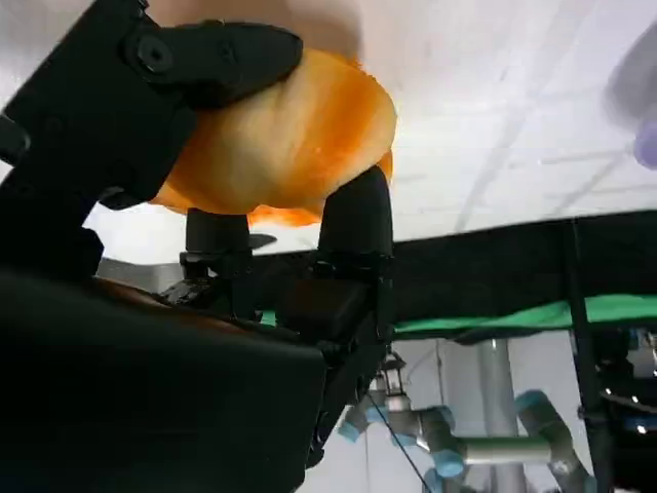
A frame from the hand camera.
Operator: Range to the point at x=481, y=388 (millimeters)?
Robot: approximately 1633 millimetres
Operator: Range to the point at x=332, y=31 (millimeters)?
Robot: approximately 150 millimetres
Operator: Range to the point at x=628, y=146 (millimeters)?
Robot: approximately 259 millimetres
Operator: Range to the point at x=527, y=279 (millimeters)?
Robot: approximately 770 millimetres
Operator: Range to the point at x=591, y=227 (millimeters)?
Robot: approximately 735 millimetres
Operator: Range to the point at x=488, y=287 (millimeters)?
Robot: approximately 789 millimetres
